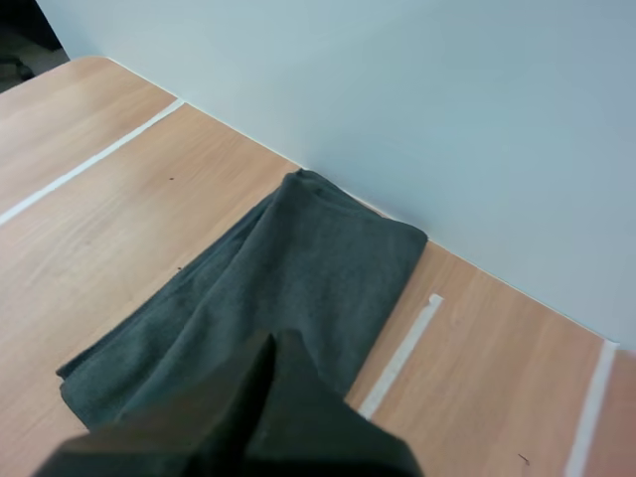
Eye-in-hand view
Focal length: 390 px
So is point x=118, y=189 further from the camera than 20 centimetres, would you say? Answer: Yes
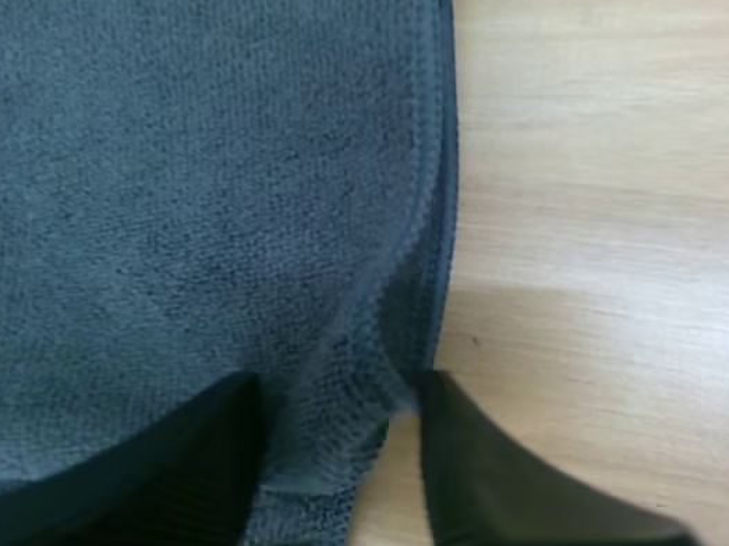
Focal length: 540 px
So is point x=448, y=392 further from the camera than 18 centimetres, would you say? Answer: No
